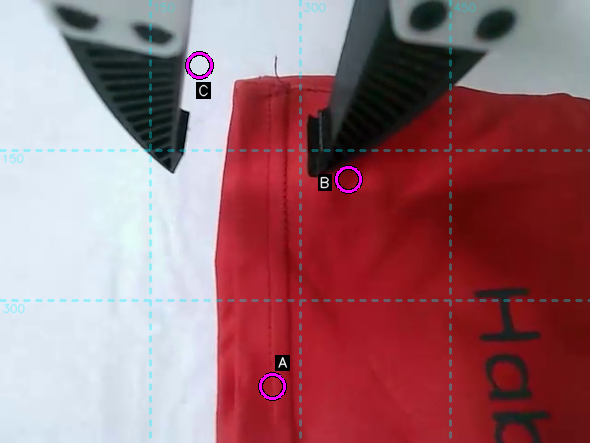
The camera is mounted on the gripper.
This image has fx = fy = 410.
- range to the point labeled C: 8in
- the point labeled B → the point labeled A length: 3in
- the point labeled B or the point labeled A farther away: the point labeled B
